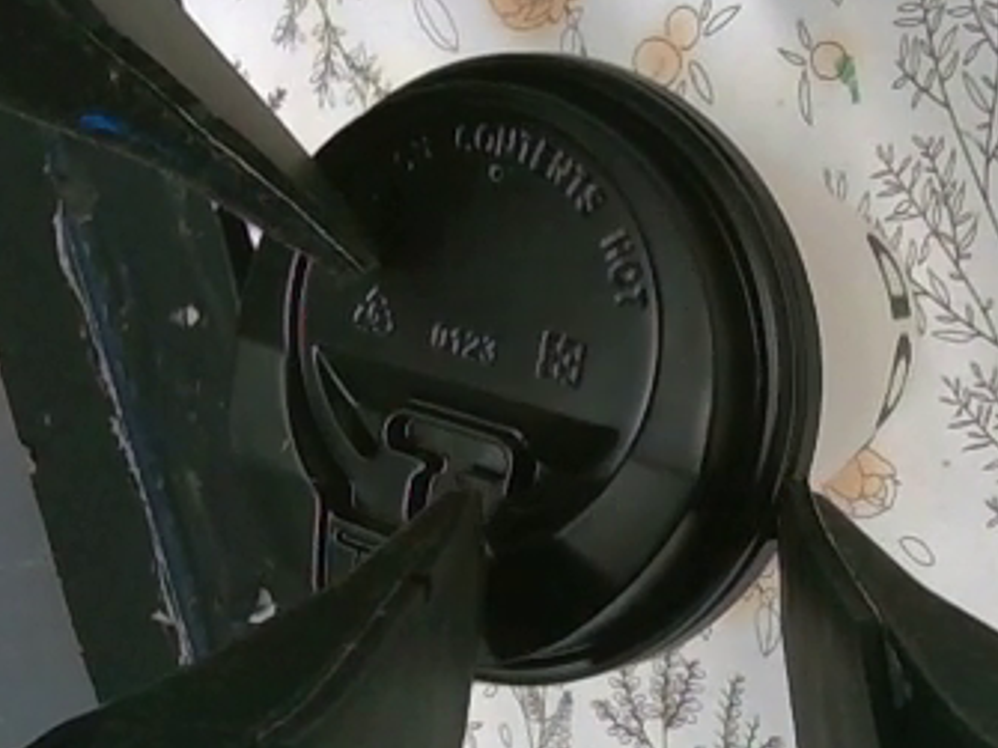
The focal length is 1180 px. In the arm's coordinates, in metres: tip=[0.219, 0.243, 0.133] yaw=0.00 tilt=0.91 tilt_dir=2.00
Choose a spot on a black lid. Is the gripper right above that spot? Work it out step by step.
Black lid: at (576, 338)
Going straight down, the gripper lands at: (630, 518)
Gap right in the picture ≈ -0.007 m
Gap up in the picture ≈ 0.022 m
Picture right, in the arm's axes = (cos(yaw), sin(yaw)) = (cos(0.00), sin(0.00)) = (1.000, 0.000)
Picture up, in the arm's axes = (-sin(yaw), cos(yaw)) = (0.000, 1.000)
Move = gap right × picture right + gap up × picture up = -0.007 × (1.000, 0.000) + 0.022 × (0.000, 1.000) = (-0.007, 0.022) m
New position = tip + move = (0.219, 0.243) + (-0.007, 0.022) = (0.212, 0.265) m
Length of the move = √((-0.007)² + 0.022²) = 0.023 m
Lined up (within 0.02 m)? 0.023 ≥ 0.02, so no
